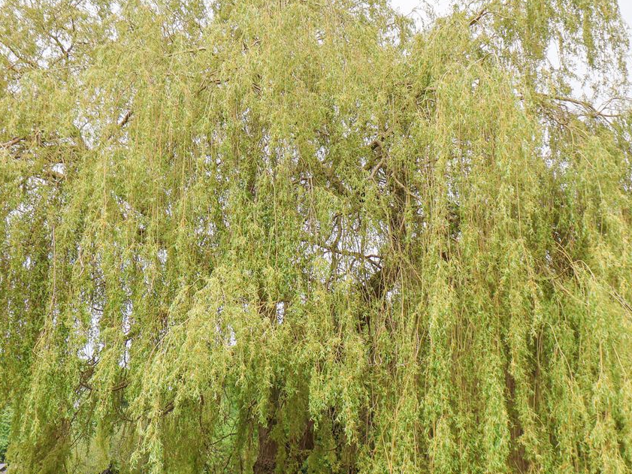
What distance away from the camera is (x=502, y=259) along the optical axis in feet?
31.3

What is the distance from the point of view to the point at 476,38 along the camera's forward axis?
37.4 feet

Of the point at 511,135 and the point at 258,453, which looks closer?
the point at 511,135

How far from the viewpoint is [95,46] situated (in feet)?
43.0

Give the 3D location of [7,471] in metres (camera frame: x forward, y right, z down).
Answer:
(12.02, -5.15, 3.90)

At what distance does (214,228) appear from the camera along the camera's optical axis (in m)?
10.4

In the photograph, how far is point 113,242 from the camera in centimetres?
1019

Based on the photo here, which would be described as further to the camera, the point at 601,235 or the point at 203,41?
the point at 203,41

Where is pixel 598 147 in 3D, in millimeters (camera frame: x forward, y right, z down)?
(10083, 3781, -1183)

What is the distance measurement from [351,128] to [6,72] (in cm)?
642

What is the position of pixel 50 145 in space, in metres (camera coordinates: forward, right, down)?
(11.34, -4.03, -1.38)

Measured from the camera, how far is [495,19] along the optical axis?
11499mm

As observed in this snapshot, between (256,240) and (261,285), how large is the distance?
2.01 ft

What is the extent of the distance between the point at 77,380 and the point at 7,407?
56.6 inches

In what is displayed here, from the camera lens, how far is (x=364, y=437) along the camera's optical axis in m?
10.6

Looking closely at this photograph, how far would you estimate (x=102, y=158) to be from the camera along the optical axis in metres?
10.6

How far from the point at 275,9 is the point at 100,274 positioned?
4720mm

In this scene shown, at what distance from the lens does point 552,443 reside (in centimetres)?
936

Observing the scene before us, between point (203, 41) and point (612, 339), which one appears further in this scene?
point (203, 41)

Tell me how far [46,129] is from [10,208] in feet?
4.43

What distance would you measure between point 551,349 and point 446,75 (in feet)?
12.8
